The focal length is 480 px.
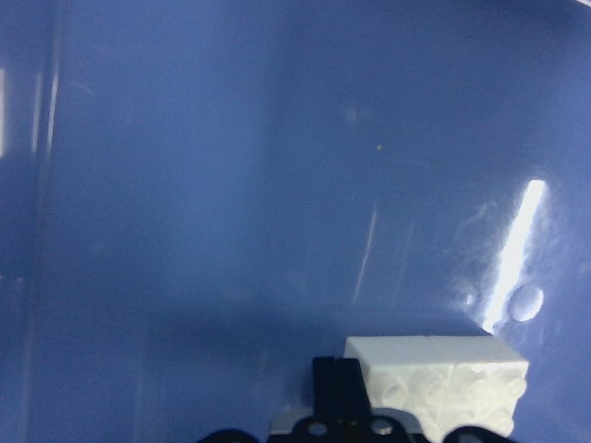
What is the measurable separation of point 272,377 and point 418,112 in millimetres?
101

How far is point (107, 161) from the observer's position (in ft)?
0.43

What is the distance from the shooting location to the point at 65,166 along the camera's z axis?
12.7cm

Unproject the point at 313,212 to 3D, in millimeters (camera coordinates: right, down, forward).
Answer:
(6, -3, 152)

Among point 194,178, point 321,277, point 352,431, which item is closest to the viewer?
point 352,431

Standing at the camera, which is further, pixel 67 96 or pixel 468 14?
pixel 468 14

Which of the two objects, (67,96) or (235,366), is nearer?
(67,96)

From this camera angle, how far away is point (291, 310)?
0.16 metres

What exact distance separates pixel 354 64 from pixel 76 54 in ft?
0.25

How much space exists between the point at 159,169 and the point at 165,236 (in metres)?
0.02

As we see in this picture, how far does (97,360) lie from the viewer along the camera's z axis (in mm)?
145

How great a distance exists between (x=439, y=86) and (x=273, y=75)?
5.5cm

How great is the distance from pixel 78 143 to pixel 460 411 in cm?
15.0

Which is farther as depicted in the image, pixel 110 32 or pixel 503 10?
pixel 503 10

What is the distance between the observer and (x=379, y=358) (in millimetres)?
157

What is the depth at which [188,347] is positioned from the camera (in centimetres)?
15.3

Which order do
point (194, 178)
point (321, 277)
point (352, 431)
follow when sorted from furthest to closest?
point (321, 277), point (194, 178), point (352, 431)

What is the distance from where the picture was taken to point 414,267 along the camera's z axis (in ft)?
0.56

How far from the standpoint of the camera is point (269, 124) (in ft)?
0.46

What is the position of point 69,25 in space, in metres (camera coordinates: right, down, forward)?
(-0.056, -0.049, 0.118)

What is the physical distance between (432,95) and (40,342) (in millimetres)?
140

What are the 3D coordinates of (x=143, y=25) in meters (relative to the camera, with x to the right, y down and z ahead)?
(-0.039, -0.051, 0.123)

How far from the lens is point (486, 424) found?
0.564 ft
